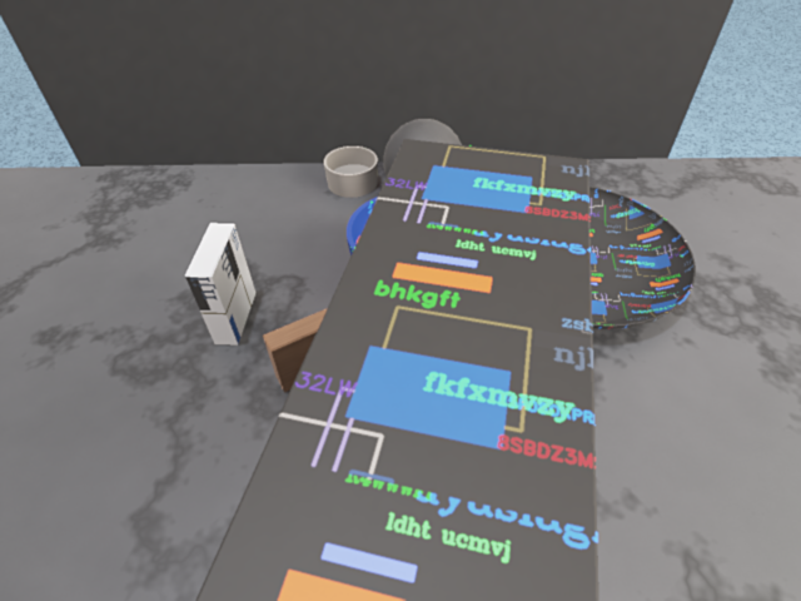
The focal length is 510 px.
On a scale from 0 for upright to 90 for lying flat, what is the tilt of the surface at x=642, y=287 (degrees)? approximately 90°
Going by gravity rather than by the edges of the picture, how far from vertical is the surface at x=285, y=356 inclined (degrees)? approximately 0°
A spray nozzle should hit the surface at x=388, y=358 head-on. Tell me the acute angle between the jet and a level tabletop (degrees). approximately 90°
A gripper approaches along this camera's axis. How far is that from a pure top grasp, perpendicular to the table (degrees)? approximately 43°
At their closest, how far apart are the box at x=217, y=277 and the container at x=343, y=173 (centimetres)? approximately 12.7 cm
